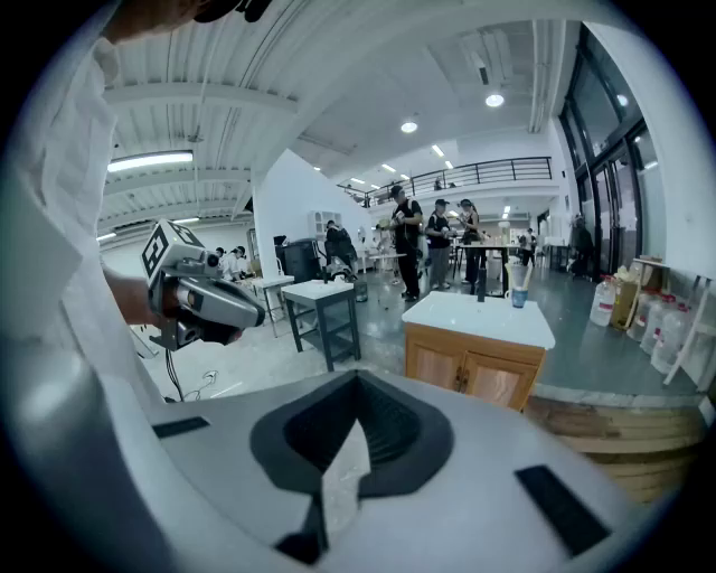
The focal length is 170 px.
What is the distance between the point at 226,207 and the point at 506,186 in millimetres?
8103

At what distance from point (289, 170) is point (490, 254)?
486.1 centimetres

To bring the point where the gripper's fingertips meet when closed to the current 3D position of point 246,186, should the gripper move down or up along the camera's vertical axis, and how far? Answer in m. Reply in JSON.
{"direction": "up", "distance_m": 1.969}

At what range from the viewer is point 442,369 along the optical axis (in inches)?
25.58

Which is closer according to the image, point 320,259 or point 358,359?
point 358,359

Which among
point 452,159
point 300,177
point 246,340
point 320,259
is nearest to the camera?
point 246,340

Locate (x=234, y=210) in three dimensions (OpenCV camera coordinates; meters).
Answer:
(-3.398, -2.023, 3.645)

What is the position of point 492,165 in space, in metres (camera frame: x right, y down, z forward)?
(4.339, -4.033, 4.001)

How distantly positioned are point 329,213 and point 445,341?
4.340 m

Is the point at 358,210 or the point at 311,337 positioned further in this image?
the point at 358,210

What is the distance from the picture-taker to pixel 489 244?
5.369 feet

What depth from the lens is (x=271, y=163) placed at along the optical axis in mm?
2059

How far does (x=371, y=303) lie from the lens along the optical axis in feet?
8.160

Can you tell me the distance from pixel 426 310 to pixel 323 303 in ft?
2.424

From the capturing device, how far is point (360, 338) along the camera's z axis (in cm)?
170.2

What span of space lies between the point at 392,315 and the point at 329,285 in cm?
95.2

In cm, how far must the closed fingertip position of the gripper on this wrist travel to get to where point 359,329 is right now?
174.0

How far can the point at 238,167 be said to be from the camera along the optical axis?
7.132 feet

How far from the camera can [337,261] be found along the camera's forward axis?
2685mm

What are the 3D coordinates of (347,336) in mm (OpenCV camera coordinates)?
(-150, 519, 1713)

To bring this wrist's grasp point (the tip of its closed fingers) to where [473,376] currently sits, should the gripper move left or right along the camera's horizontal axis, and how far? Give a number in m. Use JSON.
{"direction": "right", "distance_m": 0.451}

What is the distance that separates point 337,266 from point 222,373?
80.37 inches

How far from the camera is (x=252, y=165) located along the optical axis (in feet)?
7.116

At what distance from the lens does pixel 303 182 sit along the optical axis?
3.549 metres

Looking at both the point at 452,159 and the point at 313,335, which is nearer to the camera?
the point at 313,335

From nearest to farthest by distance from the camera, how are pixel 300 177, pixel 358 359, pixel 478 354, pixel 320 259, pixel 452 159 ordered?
pixel 478 354 < pixel 358 359 < pixel 320 259 < pixel 300 177 < pixel 452 159

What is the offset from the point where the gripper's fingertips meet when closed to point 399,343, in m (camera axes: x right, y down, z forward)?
(0.364, 0.475, 1.406)
